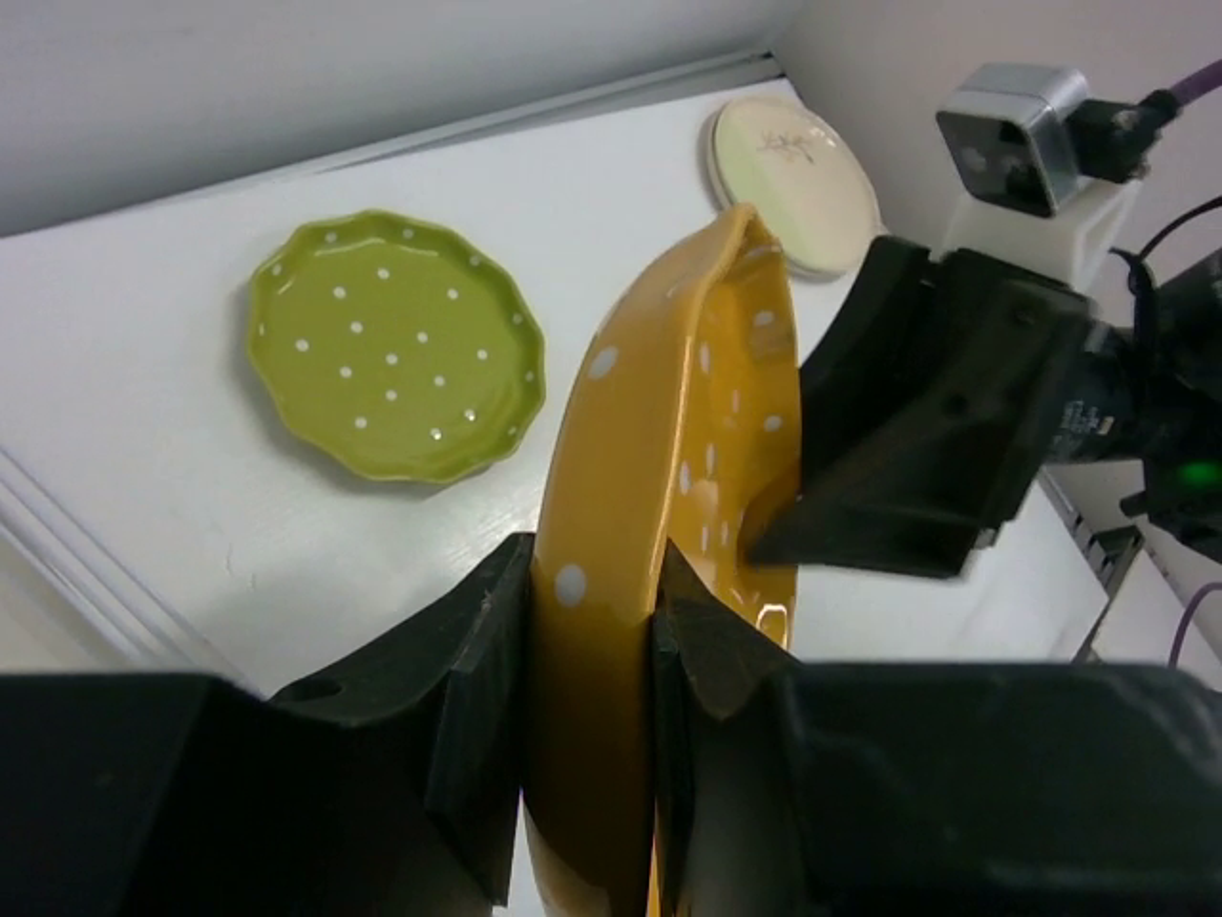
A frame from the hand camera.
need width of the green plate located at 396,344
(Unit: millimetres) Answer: My estimate is 190 millimetres.
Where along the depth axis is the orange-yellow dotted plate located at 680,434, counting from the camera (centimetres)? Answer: Around 11 centimetres.
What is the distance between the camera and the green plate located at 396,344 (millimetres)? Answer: About 488 millimetres from the camera.
